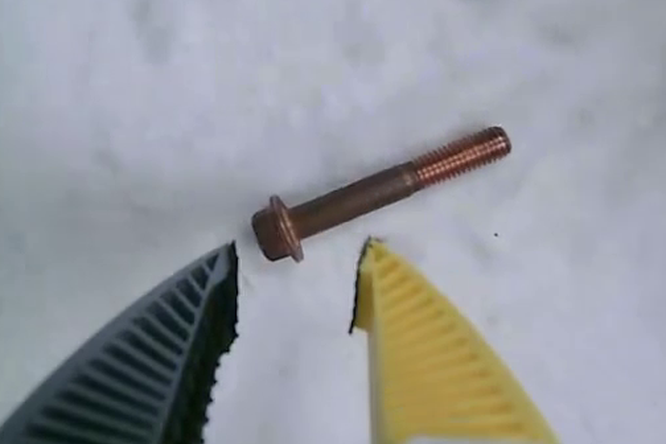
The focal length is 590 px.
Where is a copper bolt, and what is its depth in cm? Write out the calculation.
Location: (379, 193)
Edge pixels: (256, 238), (490, 163)
Size in pixels = √((490 - 256)² + (238 - 163)²) = 246 px
Physical size ≈ 6.9 cm
Depth = focal length · physical size / size in pixels = 590 · 6.9 / 246 = 16.5 cm
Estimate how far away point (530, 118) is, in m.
0.165
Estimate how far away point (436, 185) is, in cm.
17.1
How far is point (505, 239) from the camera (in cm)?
17.0
